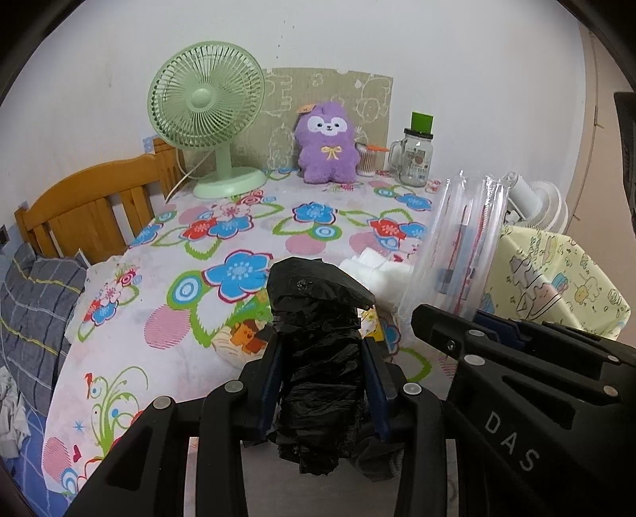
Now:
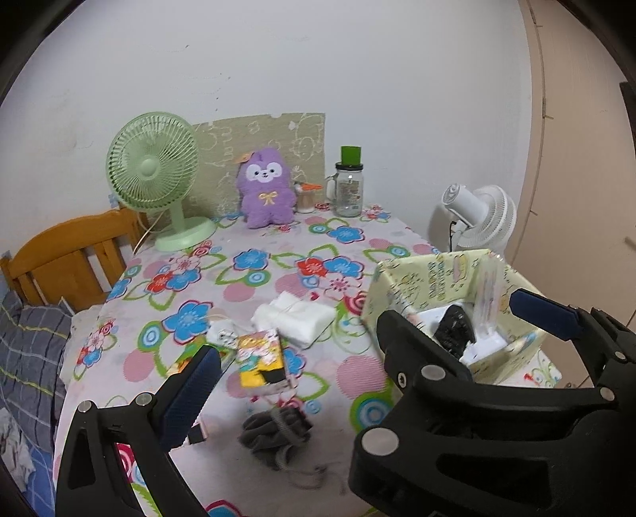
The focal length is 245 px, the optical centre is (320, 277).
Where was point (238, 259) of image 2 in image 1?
[299, 210]
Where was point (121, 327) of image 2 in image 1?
[146, 276]
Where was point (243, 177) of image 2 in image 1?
[304, 127]
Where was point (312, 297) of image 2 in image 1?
[396, 260]
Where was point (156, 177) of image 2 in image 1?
[209, 110]
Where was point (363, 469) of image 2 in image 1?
on the gripper
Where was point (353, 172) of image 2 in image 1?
[423, 140]
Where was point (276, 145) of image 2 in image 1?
[340, 102]
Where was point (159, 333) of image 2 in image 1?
[198, 286]
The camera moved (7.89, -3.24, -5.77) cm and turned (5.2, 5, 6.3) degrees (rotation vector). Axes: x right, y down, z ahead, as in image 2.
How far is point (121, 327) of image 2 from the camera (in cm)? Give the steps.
Match in image 1: (146, 276)
Lens distortion: too large to triangulate
Depth ≈ 29.6 cm
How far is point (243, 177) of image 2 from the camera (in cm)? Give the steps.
Match in image 1: (304, 127)
Lens distortion: too large to triangulate
Depth ≈ 56.0 cm
